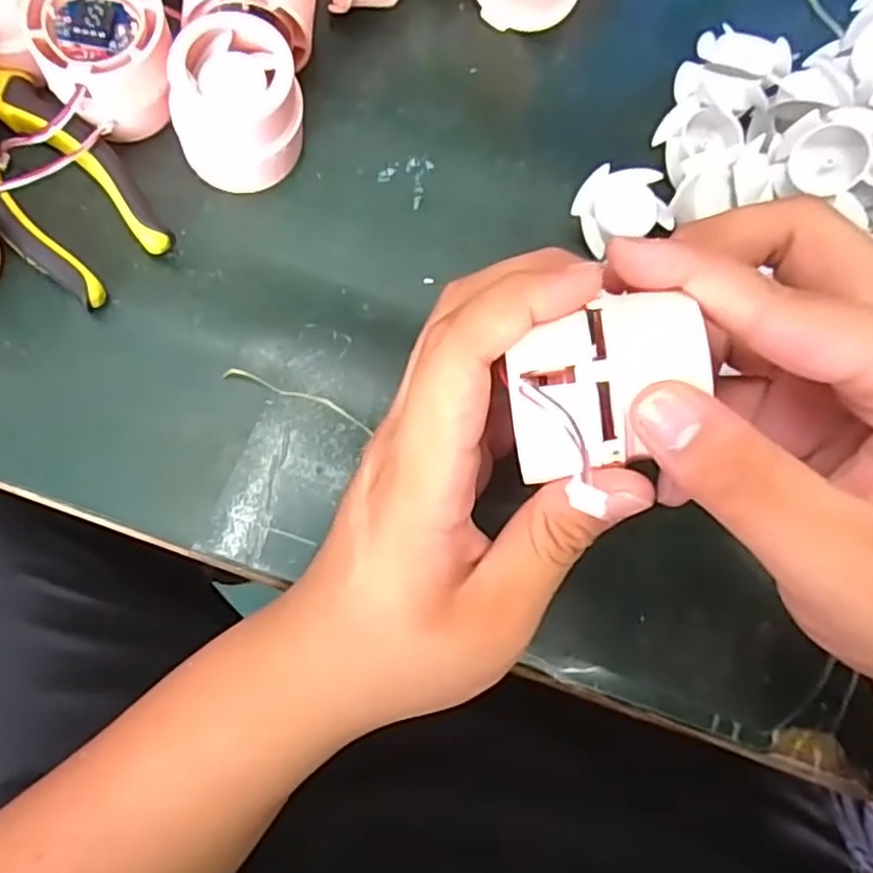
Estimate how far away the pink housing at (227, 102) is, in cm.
29.3
